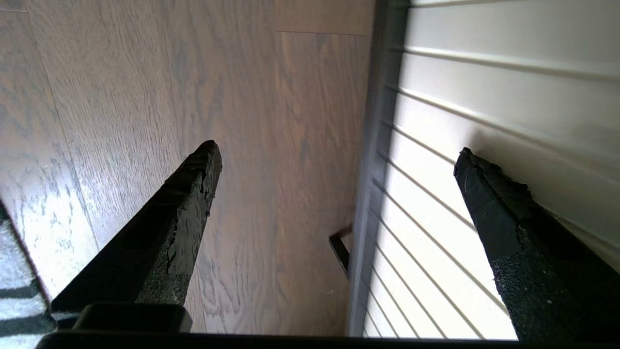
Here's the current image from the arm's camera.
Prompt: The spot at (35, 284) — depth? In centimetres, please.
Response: 44.6 centimetres

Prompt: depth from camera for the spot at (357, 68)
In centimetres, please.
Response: 44.9 centimetres

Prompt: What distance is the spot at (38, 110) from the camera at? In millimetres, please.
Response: 368 millimetres

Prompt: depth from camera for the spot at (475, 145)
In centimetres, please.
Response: 13.0 centimetres

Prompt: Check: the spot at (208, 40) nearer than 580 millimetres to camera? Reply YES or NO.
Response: YES

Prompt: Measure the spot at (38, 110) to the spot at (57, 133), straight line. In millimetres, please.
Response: 31 millimetres

